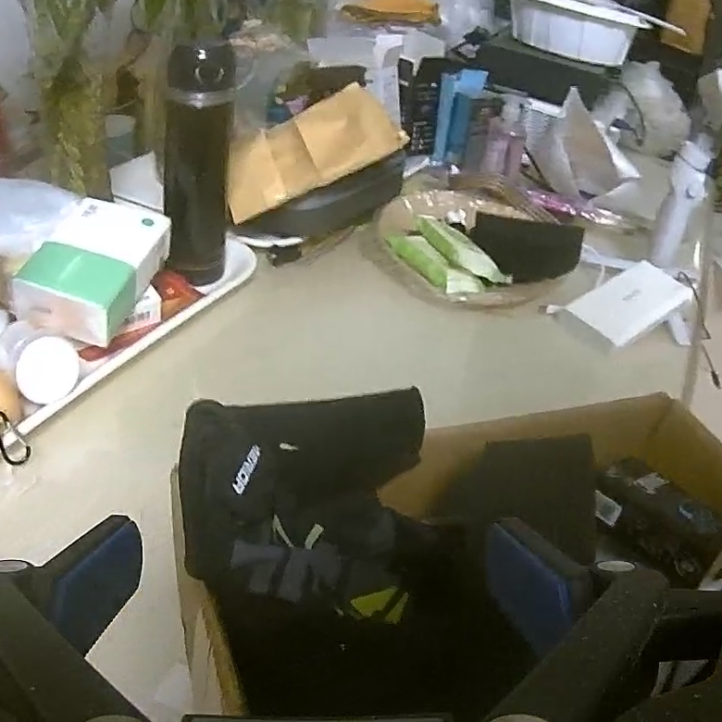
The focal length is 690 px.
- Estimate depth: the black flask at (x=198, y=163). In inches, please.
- 22.9 in
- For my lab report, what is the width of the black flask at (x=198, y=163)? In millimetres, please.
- 56 mm
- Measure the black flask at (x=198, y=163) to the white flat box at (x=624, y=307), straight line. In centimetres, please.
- 43.9 cm
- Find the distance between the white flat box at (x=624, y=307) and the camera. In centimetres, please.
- 65.0 cm
